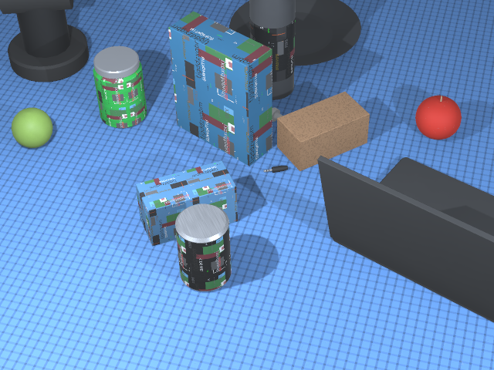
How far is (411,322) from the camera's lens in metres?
1.322

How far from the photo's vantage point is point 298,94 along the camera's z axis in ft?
5.534

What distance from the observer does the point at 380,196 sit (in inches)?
48.92

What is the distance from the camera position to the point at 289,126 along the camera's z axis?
1.527 m

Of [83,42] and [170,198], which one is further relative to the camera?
[83,42]

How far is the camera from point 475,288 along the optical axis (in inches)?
50.25

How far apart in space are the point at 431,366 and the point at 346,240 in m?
0.230

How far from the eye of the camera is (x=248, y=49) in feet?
4.739

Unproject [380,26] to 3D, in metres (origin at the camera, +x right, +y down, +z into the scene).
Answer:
(0.254, -0.302, 1.831)

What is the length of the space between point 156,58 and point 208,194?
457 mm

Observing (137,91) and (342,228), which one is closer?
(342,228)

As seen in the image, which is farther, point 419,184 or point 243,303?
point 419,184

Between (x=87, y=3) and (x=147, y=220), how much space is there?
0.673 m

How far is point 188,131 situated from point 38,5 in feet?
1.101

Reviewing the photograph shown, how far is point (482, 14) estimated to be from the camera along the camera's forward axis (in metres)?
1.854

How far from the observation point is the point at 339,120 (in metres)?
1.536

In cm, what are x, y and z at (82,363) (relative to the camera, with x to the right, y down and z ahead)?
(-21.9, 23.8, 128.2)
